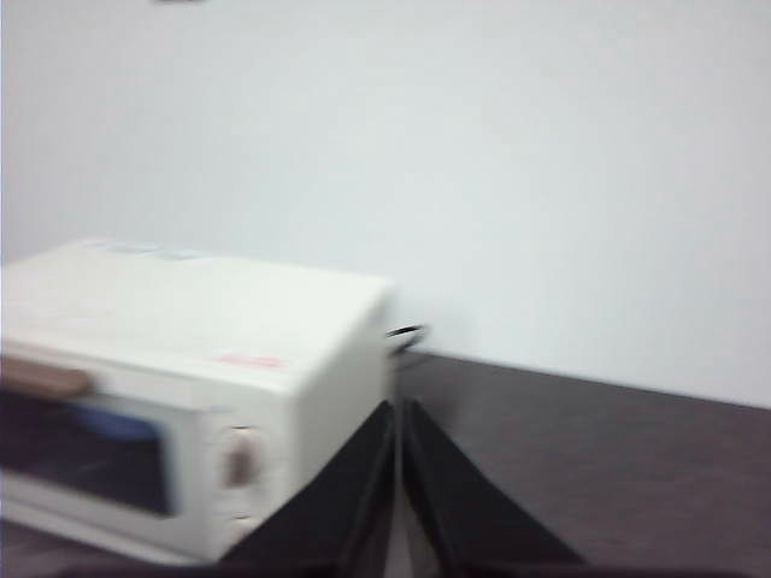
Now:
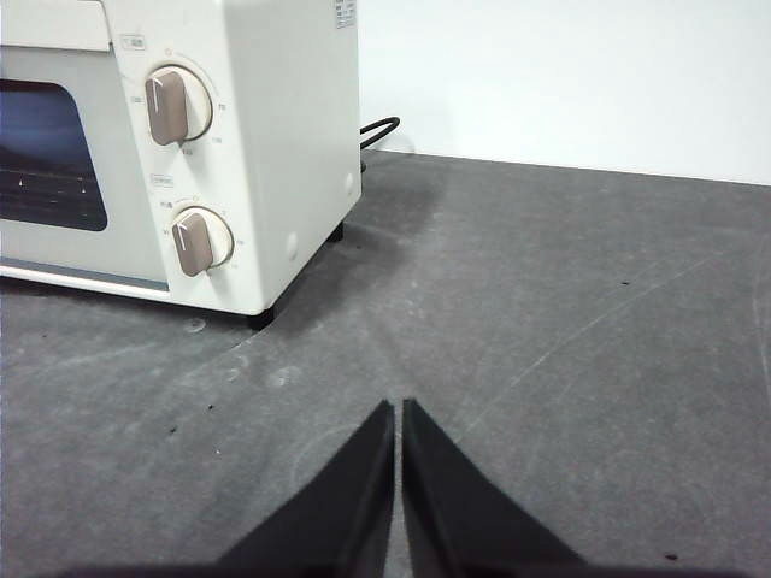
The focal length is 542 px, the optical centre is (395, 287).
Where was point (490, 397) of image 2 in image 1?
out of view
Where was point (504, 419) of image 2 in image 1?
out of view
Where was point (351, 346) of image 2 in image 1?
out of view
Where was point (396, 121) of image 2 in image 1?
[426, 327]
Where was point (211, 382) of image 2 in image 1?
out of view
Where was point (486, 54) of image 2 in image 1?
[502, 280]
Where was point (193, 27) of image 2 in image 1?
[263, 409]
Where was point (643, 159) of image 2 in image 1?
[650, 376]
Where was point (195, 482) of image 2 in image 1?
out of view
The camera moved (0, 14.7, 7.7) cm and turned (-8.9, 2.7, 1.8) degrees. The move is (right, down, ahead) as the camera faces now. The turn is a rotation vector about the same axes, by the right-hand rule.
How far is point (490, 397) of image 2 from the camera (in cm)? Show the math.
Same point in image 1: out of view, so can't triangulate
Depth by eye ≈ 31.5 cm
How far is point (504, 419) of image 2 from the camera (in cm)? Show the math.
Same point in image 1: out of view, so can't triangulate
Depth by eye ≈ 30.0 cm
